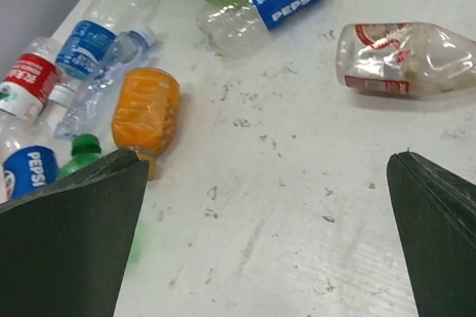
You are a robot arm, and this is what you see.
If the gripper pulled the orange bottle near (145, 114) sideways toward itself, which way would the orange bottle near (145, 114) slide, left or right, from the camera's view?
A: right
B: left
A
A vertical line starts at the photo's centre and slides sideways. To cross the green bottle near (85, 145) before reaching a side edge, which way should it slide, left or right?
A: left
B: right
A
